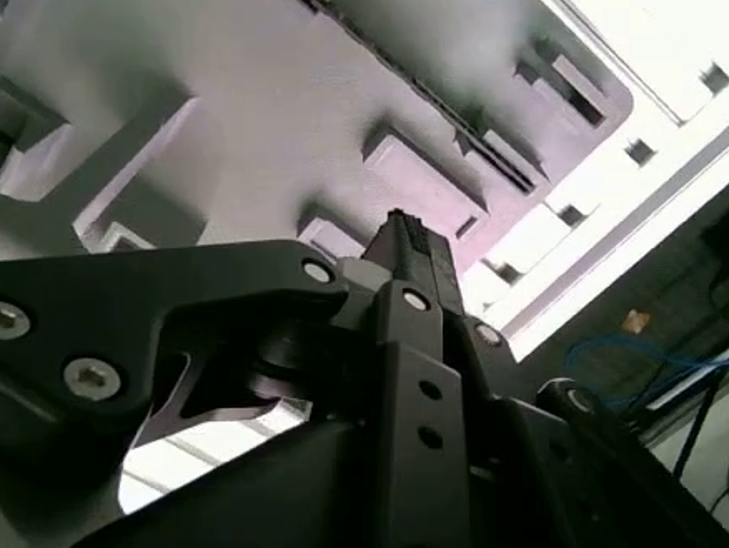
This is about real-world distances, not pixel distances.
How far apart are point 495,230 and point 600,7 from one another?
9.9cm

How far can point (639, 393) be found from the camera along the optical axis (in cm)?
136.8

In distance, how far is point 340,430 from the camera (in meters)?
0.09

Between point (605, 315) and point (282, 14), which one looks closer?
point (282, 14)

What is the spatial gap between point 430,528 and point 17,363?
4.9cm

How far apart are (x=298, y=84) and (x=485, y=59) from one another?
75 mm

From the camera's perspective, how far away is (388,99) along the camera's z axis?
272 mm

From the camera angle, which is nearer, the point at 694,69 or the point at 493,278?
the point at 694,69

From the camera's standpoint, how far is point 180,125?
0.911ft

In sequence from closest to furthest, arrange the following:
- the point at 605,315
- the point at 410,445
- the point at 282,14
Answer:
1. the point at 410,445
2. the point at 282,14
3. the point at 605,315

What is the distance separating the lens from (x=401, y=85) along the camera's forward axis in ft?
0.88

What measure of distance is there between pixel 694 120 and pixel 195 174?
21.5cm

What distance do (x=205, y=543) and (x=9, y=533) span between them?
22mm

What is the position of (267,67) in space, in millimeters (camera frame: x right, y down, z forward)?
(-39, -82, 266)

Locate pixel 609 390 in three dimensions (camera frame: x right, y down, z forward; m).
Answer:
(0.523, 0.249, 1.397)

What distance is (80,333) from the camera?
0.08m

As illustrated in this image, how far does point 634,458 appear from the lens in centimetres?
11.2

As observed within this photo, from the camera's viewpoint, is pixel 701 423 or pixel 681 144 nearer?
pixel 681 144

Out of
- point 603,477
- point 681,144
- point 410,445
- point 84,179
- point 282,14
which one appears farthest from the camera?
point 681,144

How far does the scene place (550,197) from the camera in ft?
0.98

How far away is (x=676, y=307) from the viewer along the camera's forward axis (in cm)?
129.0

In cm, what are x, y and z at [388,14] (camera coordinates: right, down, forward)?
(0.9, -9.9, 25.6)

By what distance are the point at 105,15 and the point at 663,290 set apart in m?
1.23
